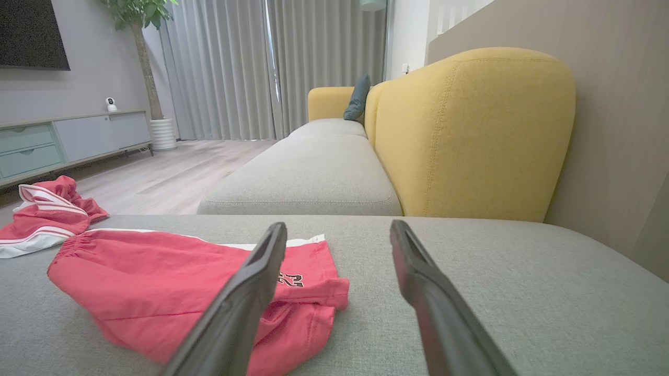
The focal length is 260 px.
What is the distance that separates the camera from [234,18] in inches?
129.73

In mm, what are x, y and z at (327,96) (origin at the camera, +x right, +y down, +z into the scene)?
(-80, -1207, 2767)

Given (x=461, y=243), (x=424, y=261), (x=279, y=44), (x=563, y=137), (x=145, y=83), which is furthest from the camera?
(x=279, y=44)

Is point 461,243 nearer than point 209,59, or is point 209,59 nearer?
point 461,243

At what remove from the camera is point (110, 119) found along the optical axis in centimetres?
231.2

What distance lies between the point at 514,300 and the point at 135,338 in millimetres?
350

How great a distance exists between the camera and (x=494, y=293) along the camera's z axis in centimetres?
27.8

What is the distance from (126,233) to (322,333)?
262mm

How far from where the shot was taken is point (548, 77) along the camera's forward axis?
1.568 feet

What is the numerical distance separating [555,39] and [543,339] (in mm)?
715

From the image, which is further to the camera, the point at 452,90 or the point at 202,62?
the point at 202,62

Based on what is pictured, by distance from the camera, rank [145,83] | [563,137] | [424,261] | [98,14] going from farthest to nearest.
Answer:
[145,83]
[98,14]
[563,137]
[424,261]

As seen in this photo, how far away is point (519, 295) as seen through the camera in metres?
0.276

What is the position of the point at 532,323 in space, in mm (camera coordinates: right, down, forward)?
(190, 110, 241)

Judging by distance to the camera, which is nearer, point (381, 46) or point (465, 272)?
point (465, 272)

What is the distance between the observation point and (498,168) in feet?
1.763

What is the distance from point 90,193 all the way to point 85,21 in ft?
6.288

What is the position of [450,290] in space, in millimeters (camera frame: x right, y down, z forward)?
(32, 23, 72)

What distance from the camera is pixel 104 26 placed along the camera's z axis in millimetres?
2522

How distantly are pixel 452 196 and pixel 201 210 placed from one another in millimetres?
632

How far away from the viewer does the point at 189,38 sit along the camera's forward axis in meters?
3.411

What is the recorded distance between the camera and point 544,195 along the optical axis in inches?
22.11

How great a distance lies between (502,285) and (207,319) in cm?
32.3
